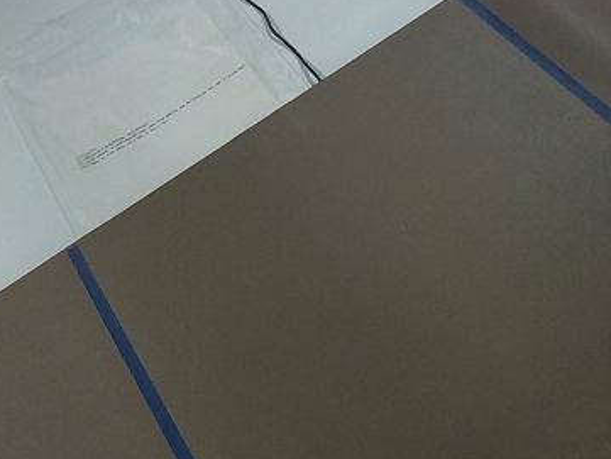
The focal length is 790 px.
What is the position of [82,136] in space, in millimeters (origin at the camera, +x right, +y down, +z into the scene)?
(-240, -100, 862)

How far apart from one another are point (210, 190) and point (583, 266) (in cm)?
29.8

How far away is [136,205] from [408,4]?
1.273ft

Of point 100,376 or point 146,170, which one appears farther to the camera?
point 146,170

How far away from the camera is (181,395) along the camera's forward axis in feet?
1.85

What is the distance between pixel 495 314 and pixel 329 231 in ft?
0.47

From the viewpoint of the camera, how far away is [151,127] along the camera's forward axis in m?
0.84

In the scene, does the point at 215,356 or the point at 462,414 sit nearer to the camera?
the point at 462,414

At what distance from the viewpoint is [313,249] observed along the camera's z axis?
599 millimetres

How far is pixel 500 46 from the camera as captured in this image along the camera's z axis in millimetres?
656

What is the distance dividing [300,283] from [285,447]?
122 mm

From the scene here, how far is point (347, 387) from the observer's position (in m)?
0.54

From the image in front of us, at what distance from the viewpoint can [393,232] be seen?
23.23 inches

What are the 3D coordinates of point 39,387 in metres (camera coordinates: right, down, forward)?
(-0.198, 0.117, 0.595)

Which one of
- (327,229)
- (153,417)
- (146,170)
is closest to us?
(153,417)

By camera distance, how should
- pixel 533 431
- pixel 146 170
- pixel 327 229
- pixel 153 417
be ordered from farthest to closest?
pixel 146 170 → pixel 327 229 → pixel 153 417 → pixel 533 431

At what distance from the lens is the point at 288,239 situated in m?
0.61

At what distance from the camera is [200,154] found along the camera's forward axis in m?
0.81

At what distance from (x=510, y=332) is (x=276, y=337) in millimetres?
165

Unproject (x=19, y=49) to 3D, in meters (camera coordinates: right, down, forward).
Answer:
(-0.340, -0.213, 0.956)

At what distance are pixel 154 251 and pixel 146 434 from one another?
0.15 metres

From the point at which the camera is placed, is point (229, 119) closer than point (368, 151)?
No

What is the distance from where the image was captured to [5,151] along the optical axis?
87.7 centimetres
